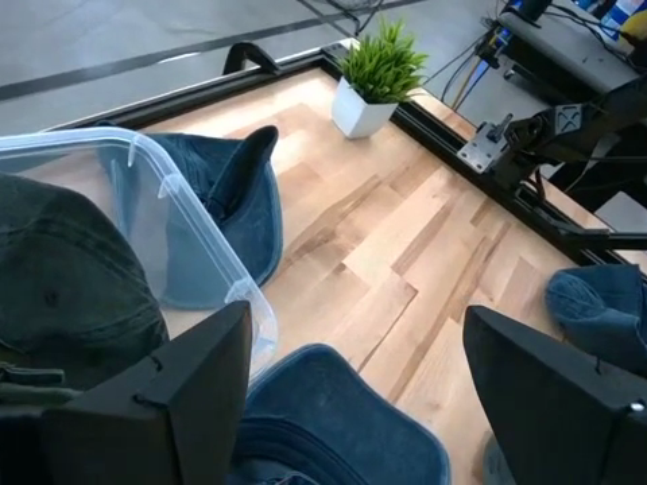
Quick one: how much further out is pixel <504, 248> than the blue hat located at <321, 406>, in m? No need to be exact.
0.26
How far does pixel <595, 247> lie from the point of view of this shot, in m? No need to be exact.
0.66
How far back from the lens is pixel <18, 76>, in m? No need to be exact.
1.68
What's the depth of pixel <245, 336> in this frame, in m? No need to be exact.
0.10
